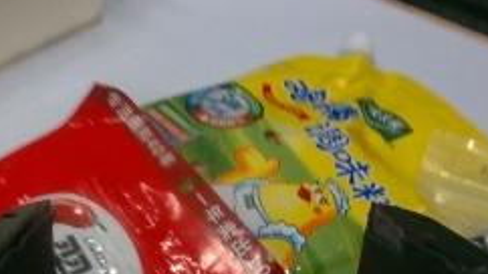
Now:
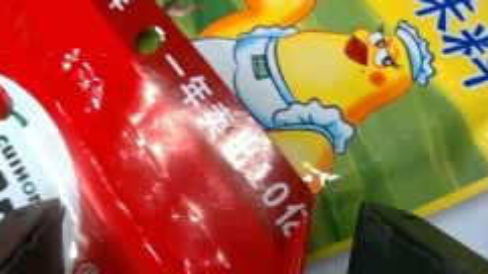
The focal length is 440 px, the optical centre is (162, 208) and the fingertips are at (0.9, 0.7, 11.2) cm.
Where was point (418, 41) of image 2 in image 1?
[339, 190]
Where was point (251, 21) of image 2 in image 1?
[243, 175]
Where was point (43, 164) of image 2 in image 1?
[117, 255]
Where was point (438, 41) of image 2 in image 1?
[350, 190]
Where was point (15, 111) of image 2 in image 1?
[98, 222]
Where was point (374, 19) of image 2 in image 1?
[313, 176]
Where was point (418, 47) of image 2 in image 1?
[339, 193]
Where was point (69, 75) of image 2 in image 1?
[134, 202]
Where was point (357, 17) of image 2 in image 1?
[303, 175]
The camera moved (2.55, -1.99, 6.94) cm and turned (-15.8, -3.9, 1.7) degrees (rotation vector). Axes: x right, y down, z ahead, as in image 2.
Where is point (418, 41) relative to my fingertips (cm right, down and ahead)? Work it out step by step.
Same point in image 1: (339, 190)
Lens distortion: small
Without the rotation = (339, 190) rotated by (15.8, 3.9, -1.7) degrees = (383, 55)
Disparity in x = 383 - 418 = -35 px
Pixels from centre = 383 - 162 = 221 px
Depth = (focal length * move right - pixels from centre * move ahead) / disparity = (440 * 2.55 - 221 * 6.94) / (-35) = (1122 - 1533.74) / (-35) = -411.74 / (-35) = 11.8 cm
Right of the camera = (x - centre x) * depth / focal length = (418 - 162) * 11.8 / 440 = 6.9 cm
Down from the camera = (y - centre y) * depth / focal length = (41 - 208) * 11.8 / 440 = -4.5 cm
Offset = (right, down, depth) - fingertips = (6.9, -4.5, 11.8) - (0.9, 0.7, 11.2) = (6.0, -5.2, 0.6) cm
Between the fingers? no
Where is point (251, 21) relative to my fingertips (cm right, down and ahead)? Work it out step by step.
Same point in image 1: (243, 175)
Lens distortion: small
Without the rotation = (243, 175) rotated by (15.8, 3.9, -1.7) degrees = (278, 42)
Disparity in x = 278 - 251 = 27 px
Pixels from centre = 278 - 162 = 116 px
Depth = (focal length * move right - pixels from centre * move ahead) / disparity = (440 * 2.55 - 116 * 6.94) / 27 = (1122 - 805.04) / 27 = 316.96 / 27 = 11.7 cm
Right of the camera = (x - centre x) * depth / focal length = (251 - 162) * 11.7 / 440 = 2.4 cm
Down from the camera = (y - centre y) * depth / focal length = (21 - 208) * 11.7 / 440 = -5.0 cm
Offset = (right, down, depth) - fingertips = (2.4, -5.0, 11.7) - (0.9, 0.7, 11.2) = (1.5, -5.7, 0.5) cm
Between the fingers? no
